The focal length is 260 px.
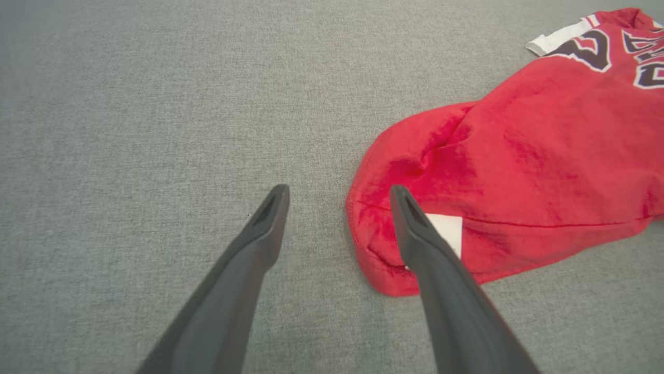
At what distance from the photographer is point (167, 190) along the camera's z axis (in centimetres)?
14.1

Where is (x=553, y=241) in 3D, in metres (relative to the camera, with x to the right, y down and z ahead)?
(0.112, 0.032, 0.125)

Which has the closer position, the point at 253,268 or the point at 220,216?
the point at 253,268

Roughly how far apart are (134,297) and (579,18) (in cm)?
48.1

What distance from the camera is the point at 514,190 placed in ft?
0.424

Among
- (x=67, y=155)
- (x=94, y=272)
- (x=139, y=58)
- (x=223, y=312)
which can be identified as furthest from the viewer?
(x=139, y=58)

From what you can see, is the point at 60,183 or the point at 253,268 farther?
the point at 60,183

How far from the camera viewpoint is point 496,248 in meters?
0.126

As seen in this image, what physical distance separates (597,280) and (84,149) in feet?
1.058

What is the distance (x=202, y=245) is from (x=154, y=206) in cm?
3.6

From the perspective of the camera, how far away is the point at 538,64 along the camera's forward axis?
16.6 cm

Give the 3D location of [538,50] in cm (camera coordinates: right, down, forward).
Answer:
(19.0, -12.1, 22.6)

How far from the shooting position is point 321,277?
131 mm

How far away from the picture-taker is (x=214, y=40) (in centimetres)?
19.7

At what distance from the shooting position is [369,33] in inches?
8.50

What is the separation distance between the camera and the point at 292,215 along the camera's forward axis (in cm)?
14.1

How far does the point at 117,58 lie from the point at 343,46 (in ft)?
0.573

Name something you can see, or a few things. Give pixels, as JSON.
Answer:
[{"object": "small white label", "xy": [448, 230]}]
